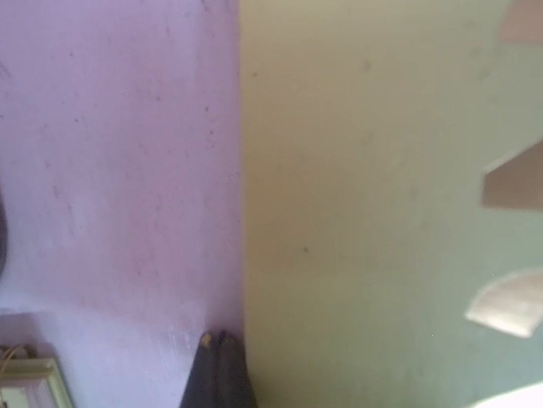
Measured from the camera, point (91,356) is 10.2 cm away.
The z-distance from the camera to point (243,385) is 7.8 cm.
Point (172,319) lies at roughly 9.6 cm from the camera.
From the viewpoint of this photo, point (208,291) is 9.2 cm away.
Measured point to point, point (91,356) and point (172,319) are 3.2 cm apart.
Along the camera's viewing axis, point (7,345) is 10.1 cm out.
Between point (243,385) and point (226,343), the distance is 1.4 cm.
